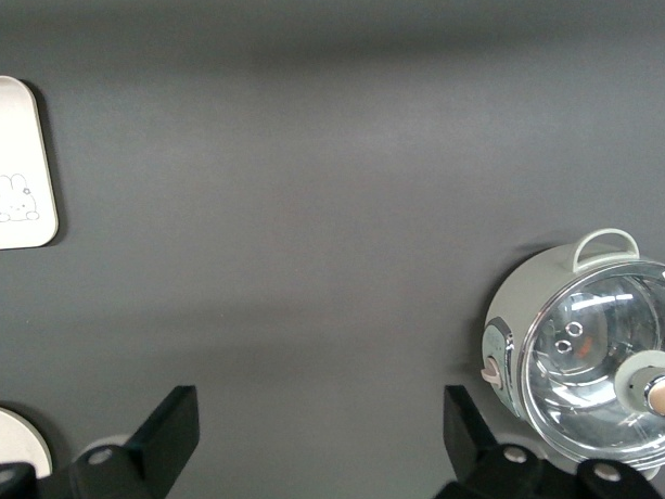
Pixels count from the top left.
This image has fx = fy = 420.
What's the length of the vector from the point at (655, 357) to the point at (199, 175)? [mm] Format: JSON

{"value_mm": 566}

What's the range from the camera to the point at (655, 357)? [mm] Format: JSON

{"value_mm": 416}

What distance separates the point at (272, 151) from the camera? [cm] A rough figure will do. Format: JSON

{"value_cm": 55}

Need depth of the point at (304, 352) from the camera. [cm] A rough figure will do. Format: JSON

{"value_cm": 60}

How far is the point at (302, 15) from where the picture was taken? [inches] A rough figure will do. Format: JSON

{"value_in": 21}

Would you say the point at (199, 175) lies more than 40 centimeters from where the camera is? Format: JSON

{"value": true}

